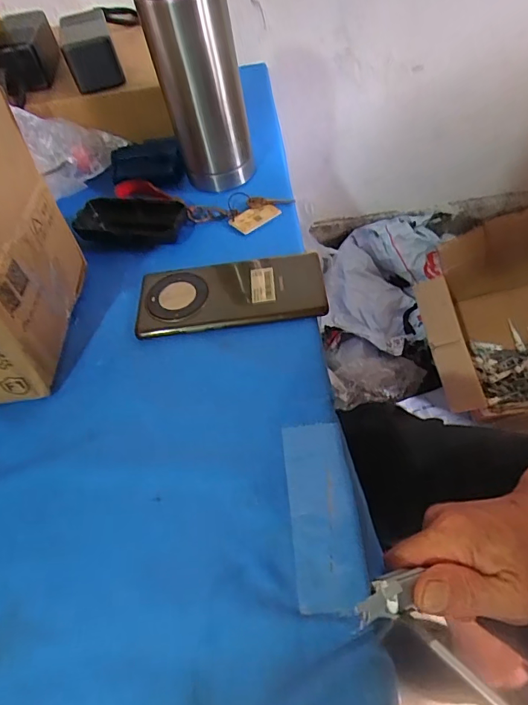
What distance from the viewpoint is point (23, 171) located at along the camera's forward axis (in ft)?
1.142

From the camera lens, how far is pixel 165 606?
0.277 metres

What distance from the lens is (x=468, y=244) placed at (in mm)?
807

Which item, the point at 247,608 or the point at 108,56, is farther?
the point at 108,56

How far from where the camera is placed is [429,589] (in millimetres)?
262

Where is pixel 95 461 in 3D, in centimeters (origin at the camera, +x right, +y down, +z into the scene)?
(-11.8, 7.5, 33.6)

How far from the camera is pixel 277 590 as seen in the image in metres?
0.270

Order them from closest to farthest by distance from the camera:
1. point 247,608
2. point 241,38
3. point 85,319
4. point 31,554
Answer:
point 247,608 → point 31,554 → point 85,319 → point 241,38

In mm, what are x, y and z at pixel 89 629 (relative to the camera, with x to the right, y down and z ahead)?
(-97, 155, 276)

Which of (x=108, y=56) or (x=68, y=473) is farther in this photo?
(x=108, y=56)

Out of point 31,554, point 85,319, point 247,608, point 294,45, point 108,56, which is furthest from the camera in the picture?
point 294,45

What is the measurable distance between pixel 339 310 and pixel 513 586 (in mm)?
720

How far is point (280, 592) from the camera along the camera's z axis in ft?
0.884

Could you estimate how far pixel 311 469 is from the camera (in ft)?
1.013

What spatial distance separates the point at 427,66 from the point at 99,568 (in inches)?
32.44

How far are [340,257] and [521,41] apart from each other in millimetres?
466

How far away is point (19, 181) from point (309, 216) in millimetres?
652

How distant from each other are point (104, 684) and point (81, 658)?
0.019 metres

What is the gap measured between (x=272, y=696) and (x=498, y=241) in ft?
2.675

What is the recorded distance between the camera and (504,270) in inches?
34.83

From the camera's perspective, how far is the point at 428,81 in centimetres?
73.4

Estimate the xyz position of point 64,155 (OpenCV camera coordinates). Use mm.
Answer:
(-215, -215, 495)

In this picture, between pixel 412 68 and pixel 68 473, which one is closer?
pixel 68 473
